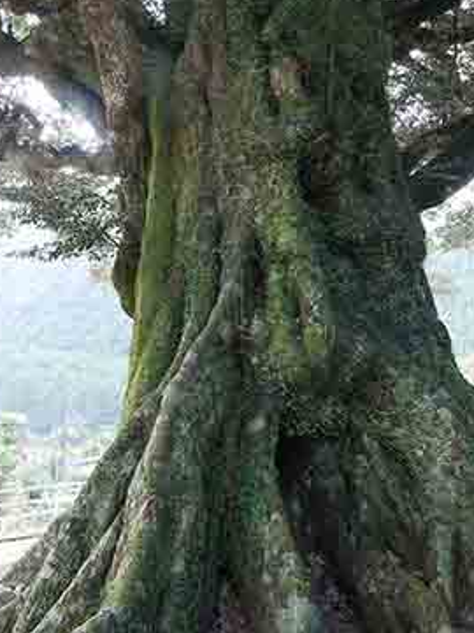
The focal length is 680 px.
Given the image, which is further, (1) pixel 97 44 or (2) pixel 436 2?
(2) pixel 436 2

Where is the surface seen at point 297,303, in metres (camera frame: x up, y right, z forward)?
(0.10, 0.33, 3.83)

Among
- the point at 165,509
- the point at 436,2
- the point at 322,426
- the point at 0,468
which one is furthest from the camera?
the point at 0,468

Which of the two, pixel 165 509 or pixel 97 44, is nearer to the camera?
pixel 165 509

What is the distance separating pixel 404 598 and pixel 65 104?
5.64 m

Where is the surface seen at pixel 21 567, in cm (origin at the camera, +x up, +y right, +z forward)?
(-134, -119, 398)

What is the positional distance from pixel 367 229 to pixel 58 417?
70.6 m

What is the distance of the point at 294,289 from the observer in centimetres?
387

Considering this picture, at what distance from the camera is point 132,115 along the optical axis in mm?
4666

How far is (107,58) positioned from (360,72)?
1.74m

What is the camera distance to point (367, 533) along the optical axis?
365 centimetres

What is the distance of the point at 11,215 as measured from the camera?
9.32 m

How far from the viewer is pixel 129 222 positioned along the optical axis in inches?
203

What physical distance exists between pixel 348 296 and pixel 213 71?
1.82 metres

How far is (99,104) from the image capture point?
21.9 feet

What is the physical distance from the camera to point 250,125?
4216 mm

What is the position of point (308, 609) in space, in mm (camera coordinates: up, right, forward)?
(-1180, 289, 3066)

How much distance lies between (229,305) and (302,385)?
60cm

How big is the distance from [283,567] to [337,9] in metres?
3.50

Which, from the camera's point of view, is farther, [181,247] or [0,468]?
[0,468]

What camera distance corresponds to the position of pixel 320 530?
3.75 m

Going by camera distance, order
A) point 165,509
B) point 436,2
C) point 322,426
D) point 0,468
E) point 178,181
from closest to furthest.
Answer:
1. point 165,509
2. point 322,426
3. point 178,181
4. point 436,2
5. point 0,468

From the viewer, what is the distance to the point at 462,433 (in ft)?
12.2
